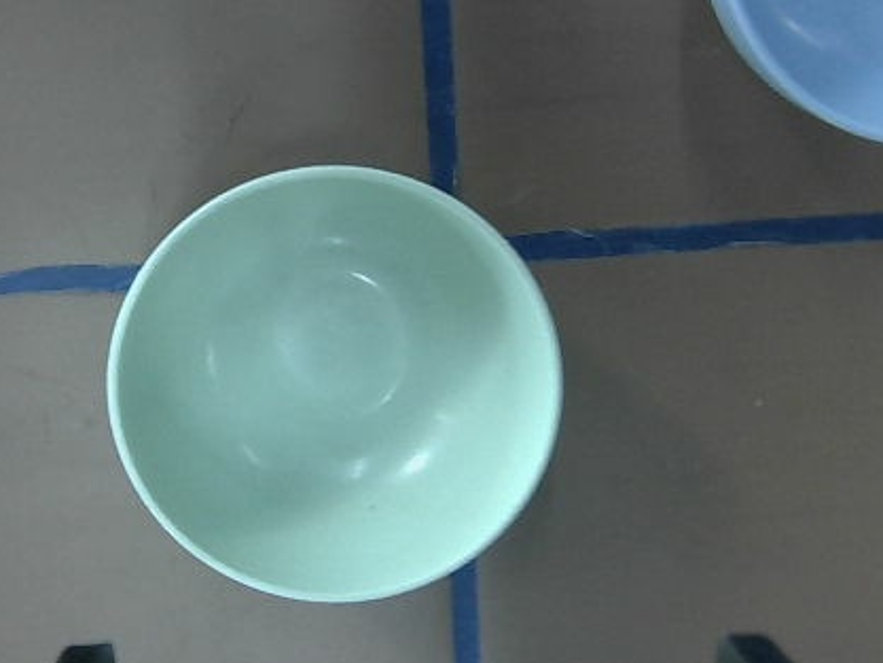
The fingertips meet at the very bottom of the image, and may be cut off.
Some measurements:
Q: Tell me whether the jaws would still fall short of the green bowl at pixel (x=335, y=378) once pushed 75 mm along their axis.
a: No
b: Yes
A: b
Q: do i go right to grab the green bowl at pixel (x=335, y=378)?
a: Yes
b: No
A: b
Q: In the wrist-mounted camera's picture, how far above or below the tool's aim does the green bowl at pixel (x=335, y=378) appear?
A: Up by 12 mm
